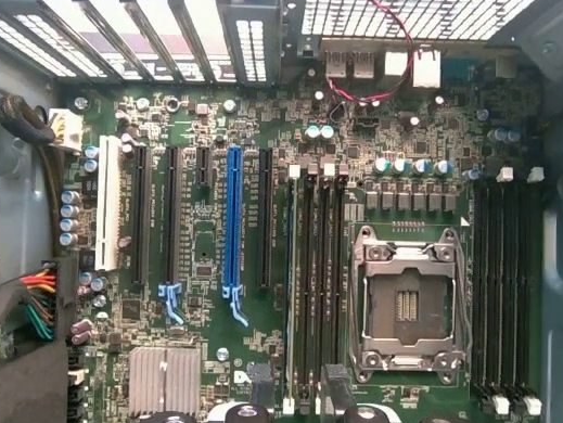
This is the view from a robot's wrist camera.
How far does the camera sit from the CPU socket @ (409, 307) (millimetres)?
Estimated at 284 mm.
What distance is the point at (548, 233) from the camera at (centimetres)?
Its depth is about 28.7 cm.
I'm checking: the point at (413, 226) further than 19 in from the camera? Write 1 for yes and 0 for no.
0
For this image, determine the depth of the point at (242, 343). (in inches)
Roughly 11.1 in from the viewpoint.
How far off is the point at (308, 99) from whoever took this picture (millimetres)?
About 289 mm.
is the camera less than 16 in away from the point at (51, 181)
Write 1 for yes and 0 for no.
1
